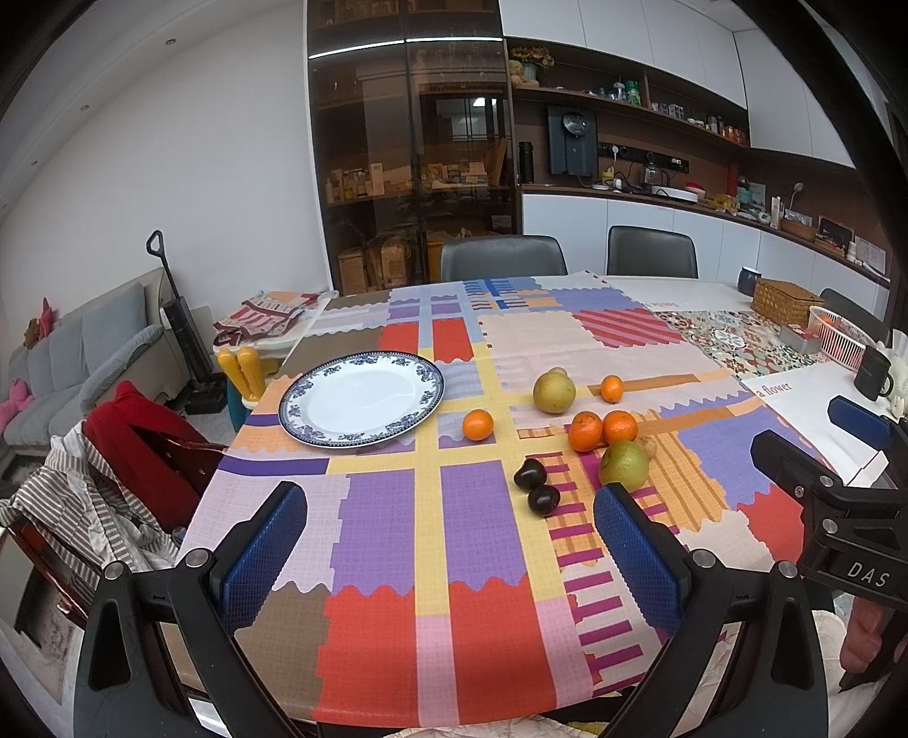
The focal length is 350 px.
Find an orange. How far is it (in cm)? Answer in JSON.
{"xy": [584, 434], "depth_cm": 32.1}
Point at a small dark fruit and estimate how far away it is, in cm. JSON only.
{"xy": [531, 475], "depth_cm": 29.5}
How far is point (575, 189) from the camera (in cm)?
123.0
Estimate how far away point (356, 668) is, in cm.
17.4
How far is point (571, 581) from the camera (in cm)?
22.4
